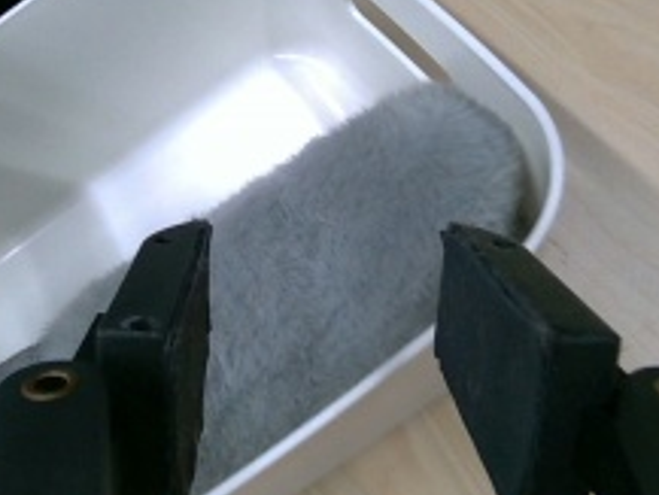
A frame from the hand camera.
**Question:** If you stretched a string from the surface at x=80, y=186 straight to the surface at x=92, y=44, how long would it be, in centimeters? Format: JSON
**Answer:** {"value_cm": 7.5}

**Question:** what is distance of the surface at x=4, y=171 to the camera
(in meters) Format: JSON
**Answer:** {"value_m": 0.286}

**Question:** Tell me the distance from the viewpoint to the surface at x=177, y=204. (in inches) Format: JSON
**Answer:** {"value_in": 11.9}

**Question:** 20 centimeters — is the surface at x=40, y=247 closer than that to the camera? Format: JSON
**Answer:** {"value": false}

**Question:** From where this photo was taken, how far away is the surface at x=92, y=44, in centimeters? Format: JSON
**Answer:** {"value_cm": 26.7}

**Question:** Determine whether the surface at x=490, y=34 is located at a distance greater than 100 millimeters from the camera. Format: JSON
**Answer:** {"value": true}

